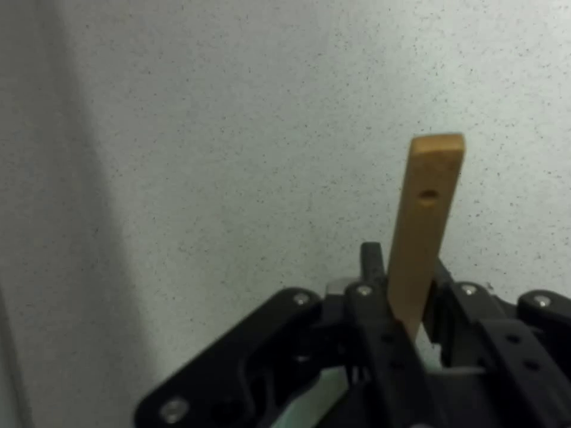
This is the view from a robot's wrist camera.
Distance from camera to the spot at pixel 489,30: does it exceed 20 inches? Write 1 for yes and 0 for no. 0
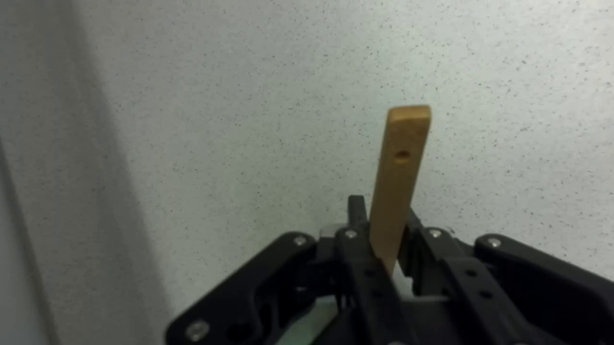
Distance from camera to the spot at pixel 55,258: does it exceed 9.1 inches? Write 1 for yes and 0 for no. 1
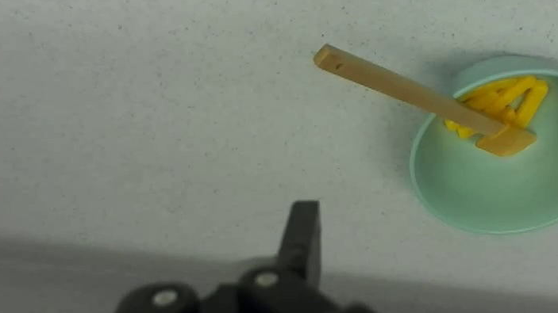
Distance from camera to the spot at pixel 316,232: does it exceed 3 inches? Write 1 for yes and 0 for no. 1
